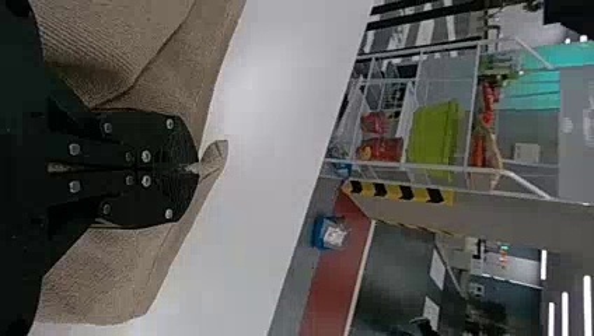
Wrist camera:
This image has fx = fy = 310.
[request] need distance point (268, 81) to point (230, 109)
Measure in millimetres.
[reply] Roughly 75 mm in a straight line.
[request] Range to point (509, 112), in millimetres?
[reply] About 2027 mm from the camera.
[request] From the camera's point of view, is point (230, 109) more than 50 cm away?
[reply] No
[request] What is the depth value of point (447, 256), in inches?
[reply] About 277.9 in from the camera.
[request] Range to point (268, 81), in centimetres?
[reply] About 38.4 cm.
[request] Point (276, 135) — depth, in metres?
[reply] That's 0.406 m.
